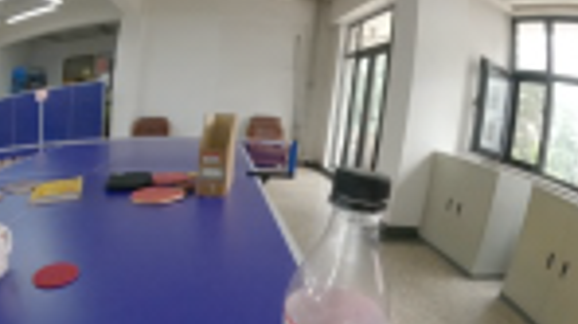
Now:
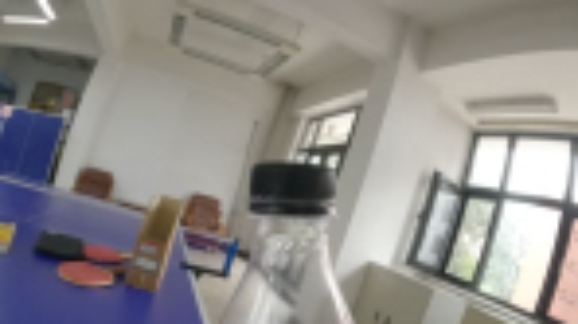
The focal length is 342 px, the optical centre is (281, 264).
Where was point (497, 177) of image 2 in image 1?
[543, 61]
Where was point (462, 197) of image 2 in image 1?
[514, 81]
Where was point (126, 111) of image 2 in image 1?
[164, 57]
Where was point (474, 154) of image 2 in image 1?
[516, 38]
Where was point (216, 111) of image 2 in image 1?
[254, 35]
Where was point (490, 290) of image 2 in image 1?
[556, 174]
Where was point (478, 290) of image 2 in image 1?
[543, 173]
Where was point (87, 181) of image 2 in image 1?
[144, 129]
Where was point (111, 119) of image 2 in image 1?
[151, 68]
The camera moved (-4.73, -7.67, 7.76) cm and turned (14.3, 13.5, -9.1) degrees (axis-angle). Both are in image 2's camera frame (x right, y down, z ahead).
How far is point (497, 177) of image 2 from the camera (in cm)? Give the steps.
Match in image 1: (543, 61)
Lens distortion: too large to triangulate
Depth by eye ≈ 337.7 cm
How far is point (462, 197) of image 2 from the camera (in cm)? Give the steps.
Match in image 1: (514, 81)
Lens distortion: too large to triangulate
Depth by eye ≈ 378.0 cm
